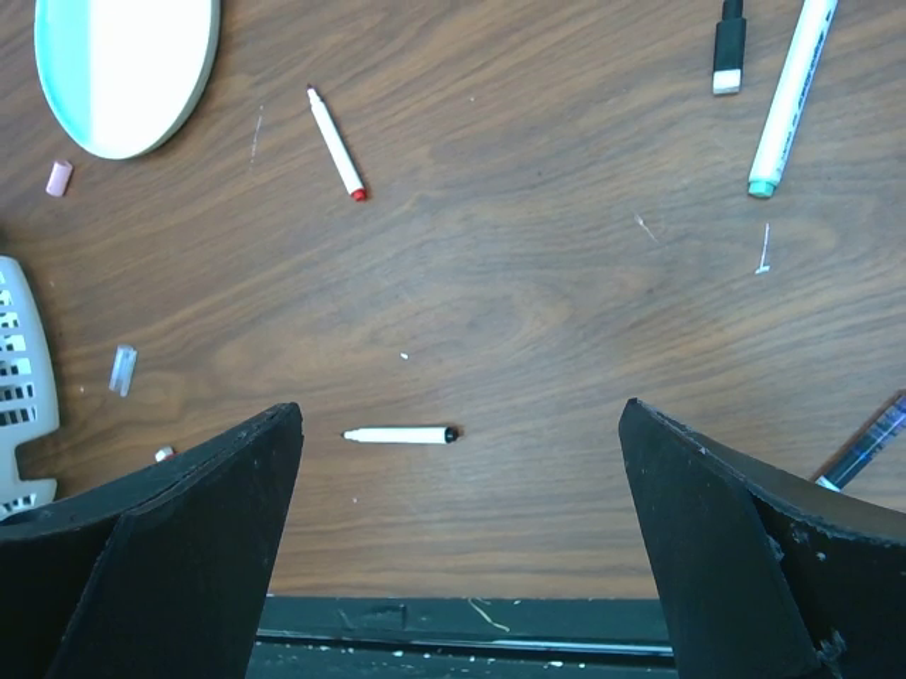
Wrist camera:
**How far is the pen @ (354, 184) from where the picture was taken in cm?**
35 cm.

**I need to line up with the pen @ (354, 184). How far sideways in cm?**
Left 7 cm.

